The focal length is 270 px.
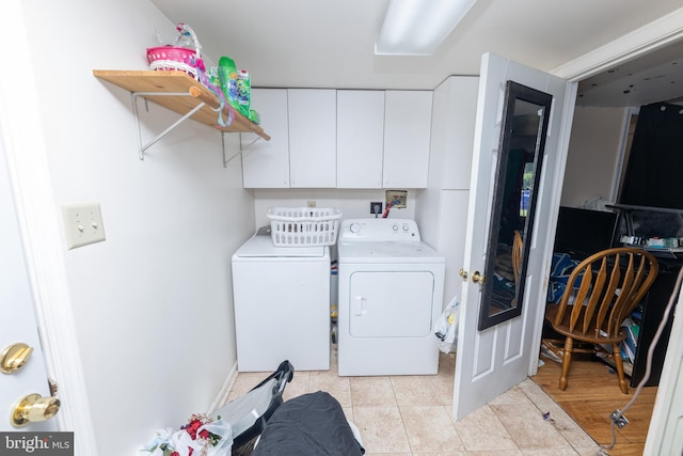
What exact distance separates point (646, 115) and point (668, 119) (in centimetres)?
14

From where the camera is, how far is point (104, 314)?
2.73ft

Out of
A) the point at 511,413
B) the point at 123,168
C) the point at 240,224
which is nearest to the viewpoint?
the point at 123,168

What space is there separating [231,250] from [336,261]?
0.93 m

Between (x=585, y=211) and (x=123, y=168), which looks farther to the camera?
(x=585, y=211)

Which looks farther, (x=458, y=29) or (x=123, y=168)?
(x=458, y=29)

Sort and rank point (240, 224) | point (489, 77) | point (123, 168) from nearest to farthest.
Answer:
point (123, 168) < point (489, 77) < point (240, 224)

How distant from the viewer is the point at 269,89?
2.06 meters

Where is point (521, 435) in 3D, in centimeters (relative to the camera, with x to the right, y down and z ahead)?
(100, 115, 148)

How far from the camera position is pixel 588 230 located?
2369mm

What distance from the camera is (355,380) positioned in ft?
6.23

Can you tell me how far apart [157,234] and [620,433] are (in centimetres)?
259

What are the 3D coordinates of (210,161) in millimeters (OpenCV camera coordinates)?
(-777, -393, 1591)

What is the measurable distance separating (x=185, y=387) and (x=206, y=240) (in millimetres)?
739

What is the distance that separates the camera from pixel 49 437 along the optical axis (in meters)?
0.70

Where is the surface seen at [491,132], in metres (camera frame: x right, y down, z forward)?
(0.73, -0.46, 1.30)

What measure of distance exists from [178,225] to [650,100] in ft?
12.5

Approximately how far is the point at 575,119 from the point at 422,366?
2.81 meters

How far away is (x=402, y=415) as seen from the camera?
1.61m

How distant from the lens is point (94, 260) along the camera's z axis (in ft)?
2.63

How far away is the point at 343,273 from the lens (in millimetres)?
1792

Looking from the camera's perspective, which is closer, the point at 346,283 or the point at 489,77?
the point at 489,77

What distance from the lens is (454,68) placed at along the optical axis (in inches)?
67.7
